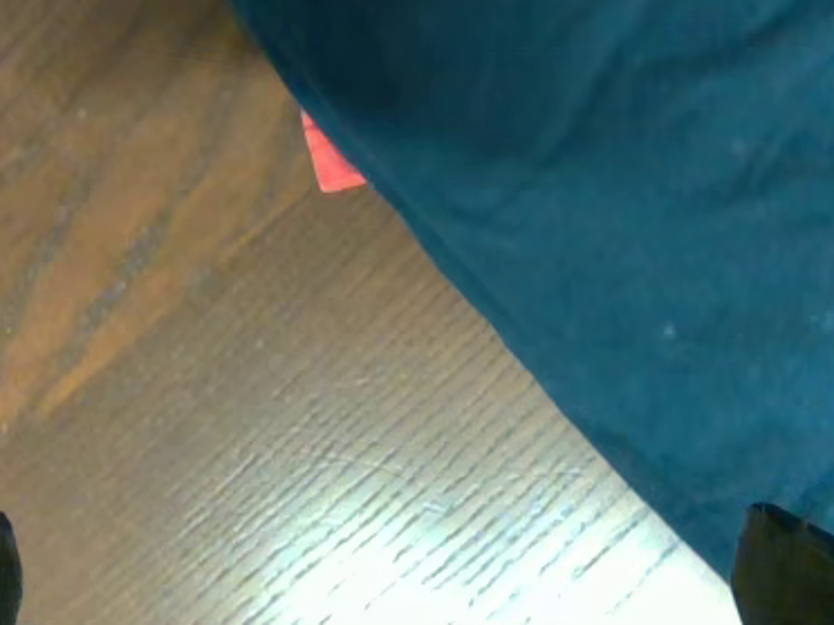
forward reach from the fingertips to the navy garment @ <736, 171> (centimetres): 13.0
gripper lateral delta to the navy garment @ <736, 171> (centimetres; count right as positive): +10.2
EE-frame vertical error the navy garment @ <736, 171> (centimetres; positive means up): +2.1
